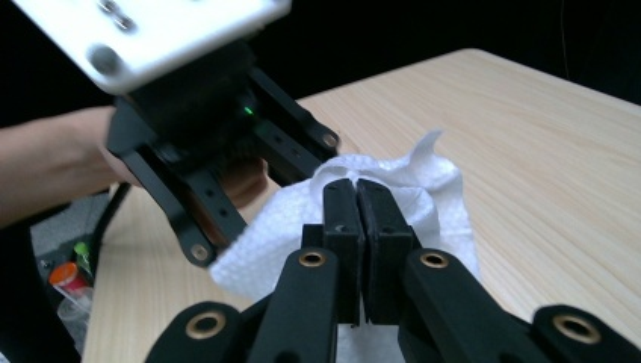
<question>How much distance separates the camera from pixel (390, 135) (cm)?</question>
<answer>40.0 centimetres</answer>
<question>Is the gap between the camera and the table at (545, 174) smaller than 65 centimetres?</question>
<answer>yes</answer>
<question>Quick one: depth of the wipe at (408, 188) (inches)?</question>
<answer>4.7 inches</answer>
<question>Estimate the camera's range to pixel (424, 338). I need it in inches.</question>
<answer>2.6 inches</answer>
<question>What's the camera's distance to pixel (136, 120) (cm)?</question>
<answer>13.6 centimetres</answer>
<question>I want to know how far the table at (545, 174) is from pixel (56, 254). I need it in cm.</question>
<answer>155.8 centimetres</answer>
